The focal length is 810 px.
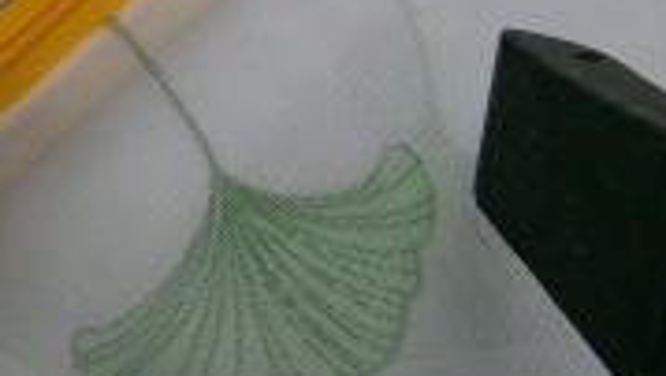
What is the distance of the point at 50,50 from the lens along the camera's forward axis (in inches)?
4.12

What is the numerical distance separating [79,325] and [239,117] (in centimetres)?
3.8

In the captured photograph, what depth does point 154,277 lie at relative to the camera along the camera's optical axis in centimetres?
10.4

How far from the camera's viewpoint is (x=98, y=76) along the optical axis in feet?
0.357

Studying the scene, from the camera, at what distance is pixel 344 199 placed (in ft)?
0.388

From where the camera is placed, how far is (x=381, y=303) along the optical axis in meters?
0.116

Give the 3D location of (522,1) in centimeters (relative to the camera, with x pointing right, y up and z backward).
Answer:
(2.8, 2.9, -13.0)

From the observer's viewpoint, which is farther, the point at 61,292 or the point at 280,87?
the point at 280,87

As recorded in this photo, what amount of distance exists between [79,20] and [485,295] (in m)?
0.067

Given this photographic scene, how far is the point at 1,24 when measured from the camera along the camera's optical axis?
0.103 m

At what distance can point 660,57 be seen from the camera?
0.128 meters

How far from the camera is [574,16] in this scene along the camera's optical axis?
0.130 meters

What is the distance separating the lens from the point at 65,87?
0.346 feet

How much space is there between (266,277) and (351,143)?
0.024m

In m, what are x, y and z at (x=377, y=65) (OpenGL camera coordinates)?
(0.006, 0.019, -0.125)

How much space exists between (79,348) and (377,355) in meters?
0.039

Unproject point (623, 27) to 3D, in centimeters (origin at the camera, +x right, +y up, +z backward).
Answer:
(4.3, 2.4, -13.1)
